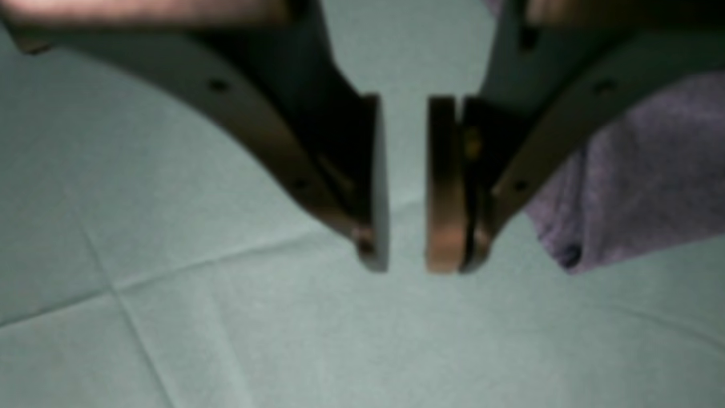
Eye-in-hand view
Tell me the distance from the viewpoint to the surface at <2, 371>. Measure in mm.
326mm
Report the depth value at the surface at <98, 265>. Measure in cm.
29cm
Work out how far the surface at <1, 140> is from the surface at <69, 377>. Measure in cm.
16cm
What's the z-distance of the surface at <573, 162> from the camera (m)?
0.21m
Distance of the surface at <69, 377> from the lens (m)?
0.32m
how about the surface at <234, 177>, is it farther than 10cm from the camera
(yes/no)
yes
